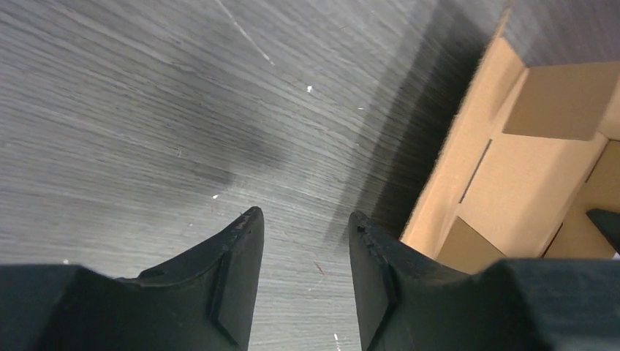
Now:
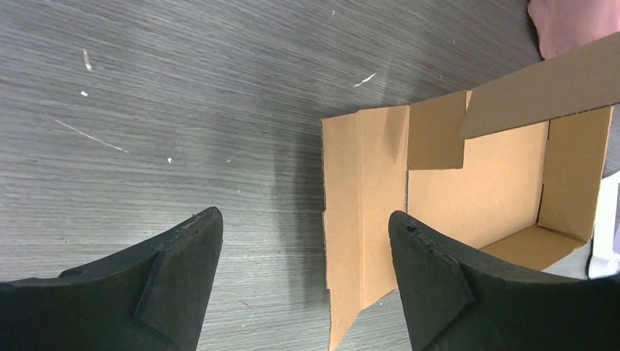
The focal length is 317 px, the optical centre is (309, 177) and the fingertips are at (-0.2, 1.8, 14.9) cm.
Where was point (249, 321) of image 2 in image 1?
[316, 286]
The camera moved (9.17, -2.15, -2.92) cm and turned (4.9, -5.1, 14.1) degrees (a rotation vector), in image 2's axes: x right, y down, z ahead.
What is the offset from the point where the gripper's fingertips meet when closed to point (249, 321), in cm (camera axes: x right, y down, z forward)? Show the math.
In image 1: (316, 286)
Lens distortion: small
Without the rotation = (316, 286) rotated by (-4.9, 5.1, -14.1) degrees = (376, 309)
Parallax in x = 376 - 249 = 127 px
Pixels from centre = 376 - 309 = 67 px
Depth = (focal length × move right - pixels from centre × move ahead) / parallax = (317 × 9.17 - 67 × (-2.92)) / 127 = (2906.89 - (-195.64)) / 127 = 3102.53 / 127 = 24.4 cm
Right of the camera = (x - centre x) × depth / focal length = (249 - 309) × 24.4 / 317 = -4.6 cm
Down from the camera = (y - centre y) × depth / focal length = (321 - 177) × 24.4 / 317 = 11.1 cm
From the fingertips = (right, down, depth) - fingertips = (-4.6, 11.1, 24.4) - (-0.2, 1.8, 14.9) = (-4.4, 9.3, 9.5) cm
Would closing now pinch that exact spot? no
